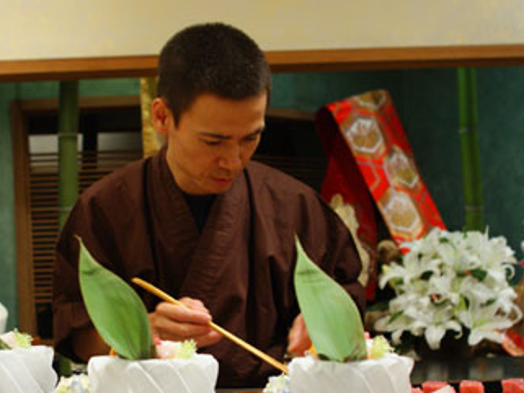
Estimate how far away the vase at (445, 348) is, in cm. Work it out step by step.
Opposite edges: (414, 350), (472, 346)
Actual span ≈ 19.9 cm
Span in the image = sqrt((472 - 414)^2 + (350 - 346)^2) = 58 px
Focal length ≈ 910 px
Distance = focal length * actual span / span in the image = 910 * 19.9 / 58 = 312.2 cm
